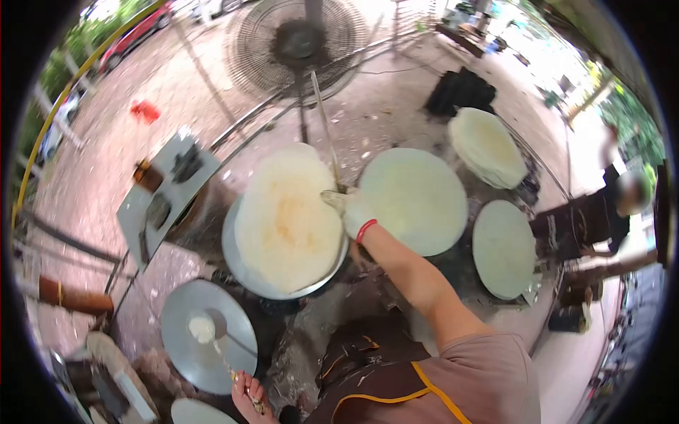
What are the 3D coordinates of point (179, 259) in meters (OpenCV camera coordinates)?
(-1.271, 0.350, 1.334)

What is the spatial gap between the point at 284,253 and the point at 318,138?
142.0 cm

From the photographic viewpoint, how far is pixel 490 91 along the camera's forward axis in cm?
147.0

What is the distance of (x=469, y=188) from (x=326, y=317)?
56.05 inches

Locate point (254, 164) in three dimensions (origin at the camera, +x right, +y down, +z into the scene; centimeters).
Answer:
(-68.4, -40.5, 158.7)

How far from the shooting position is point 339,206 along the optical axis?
1.388ft

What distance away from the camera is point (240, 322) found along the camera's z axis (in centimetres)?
53.0

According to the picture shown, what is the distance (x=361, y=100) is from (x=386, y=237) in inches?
78.30

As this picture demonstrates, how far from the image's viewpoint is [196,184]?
57.3 cm

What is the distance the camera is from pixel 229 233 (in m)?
0.63

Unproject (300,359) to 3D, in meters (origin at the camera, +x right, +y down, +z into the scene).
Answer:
(-0.270, 0.957, 1.192)

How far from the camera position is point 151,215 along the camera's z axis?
516mm

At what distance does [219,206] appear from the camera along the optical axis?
0.75 meters

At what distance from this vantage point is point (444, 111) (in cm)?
177.7

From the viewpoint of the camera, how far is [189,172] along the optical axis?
56.7 cm
